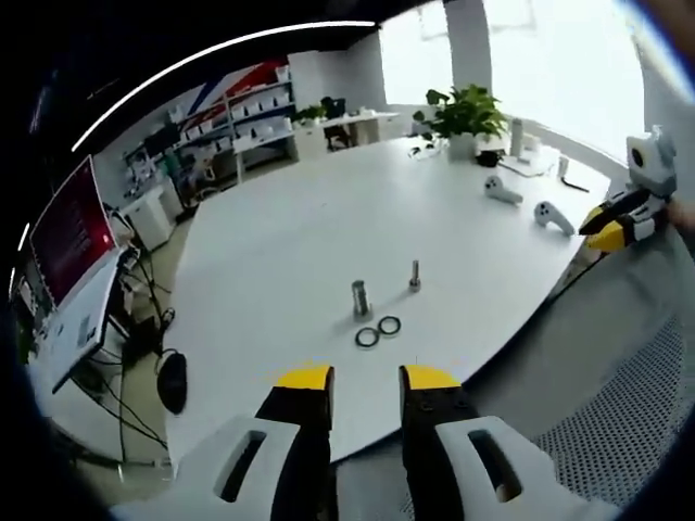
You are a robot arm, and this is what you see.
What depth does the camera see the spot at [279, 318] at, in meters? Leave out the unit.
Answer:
0.36
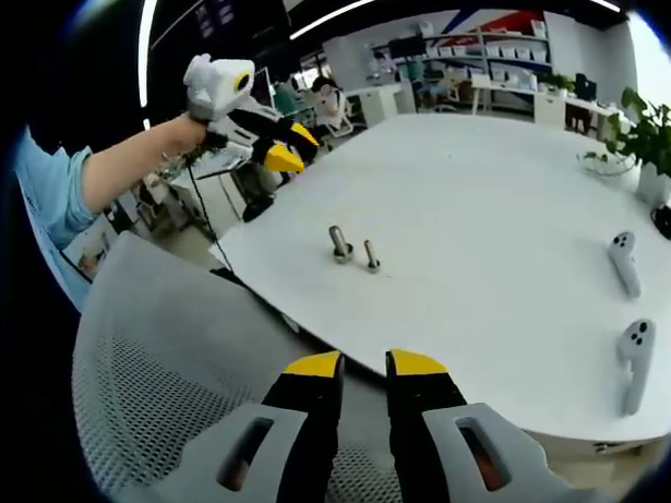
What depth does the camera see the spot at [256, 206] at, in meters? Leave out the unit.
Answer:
0.66
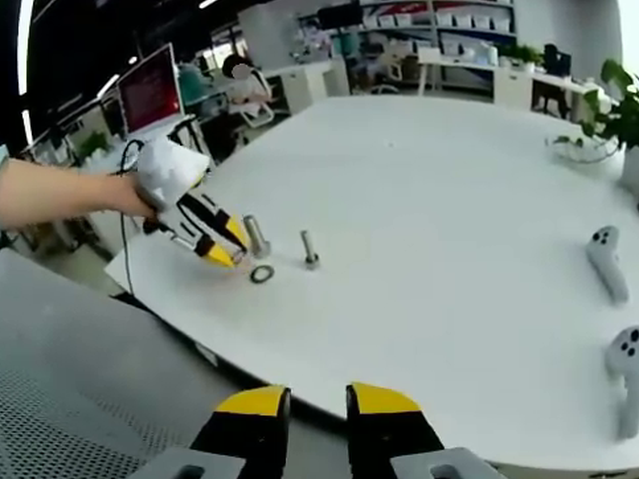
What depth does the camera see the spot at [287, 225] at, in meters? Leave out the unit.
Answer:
0.47
